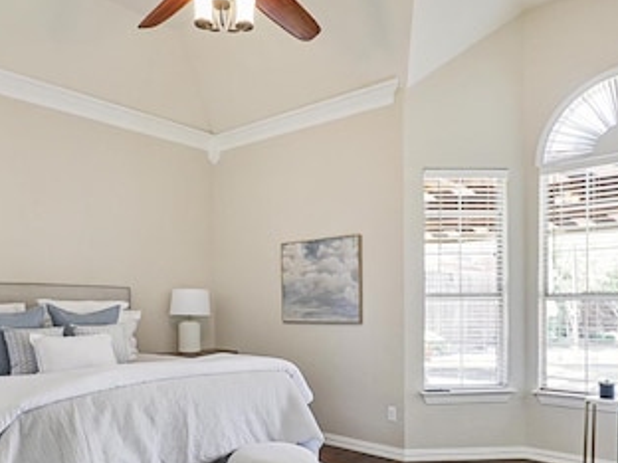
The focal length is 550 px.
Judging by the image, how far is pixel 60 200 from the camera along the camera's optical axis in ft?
14.7

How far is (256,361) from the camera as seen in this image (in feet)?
10.3

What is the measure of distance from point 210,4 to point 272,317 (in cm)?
306

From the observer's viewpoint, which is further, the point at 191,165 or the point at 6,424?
the point at 191,165

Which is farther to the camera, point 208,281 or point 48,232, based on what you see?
point 208,281

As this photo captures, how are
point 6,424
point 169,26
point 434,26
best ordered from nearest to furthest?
point 6,424 → point 434,26 → point 169,26

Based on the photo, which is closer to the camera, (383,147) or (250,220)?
(383,147)

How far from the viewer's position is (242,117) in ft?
17.5

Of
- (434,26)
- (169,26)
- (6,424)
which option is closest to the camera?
(6,424)

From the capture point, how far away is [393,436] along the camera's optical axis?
416 centimetres

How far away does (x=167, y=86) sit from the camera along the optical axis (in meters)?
5.15

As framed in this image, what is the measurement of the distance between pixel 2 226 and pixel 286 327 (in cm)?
241

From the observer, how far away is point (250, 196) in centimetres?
537

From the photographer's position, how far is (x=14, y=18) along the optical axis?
4.07 meters

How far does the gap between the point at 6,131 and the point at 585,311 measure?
4528 millimetres

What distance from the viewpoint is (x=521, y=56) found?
455cm

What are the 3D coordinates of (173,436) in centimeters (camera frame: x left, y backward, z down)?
(64, -250, 97)

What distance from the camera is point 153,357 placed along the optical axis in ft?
13.4

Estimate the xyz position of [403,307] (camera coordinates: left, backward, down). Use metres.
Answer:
(-0.72, -4.23, 0.60)

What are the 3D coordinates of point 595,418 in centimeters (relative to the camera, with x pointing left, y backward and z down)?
(-201, -379, 133)

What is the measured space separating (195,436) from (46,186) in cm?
274

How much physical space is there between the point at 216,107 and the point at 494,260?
2914 mm

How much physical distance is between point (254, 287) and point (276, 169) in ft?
3.70
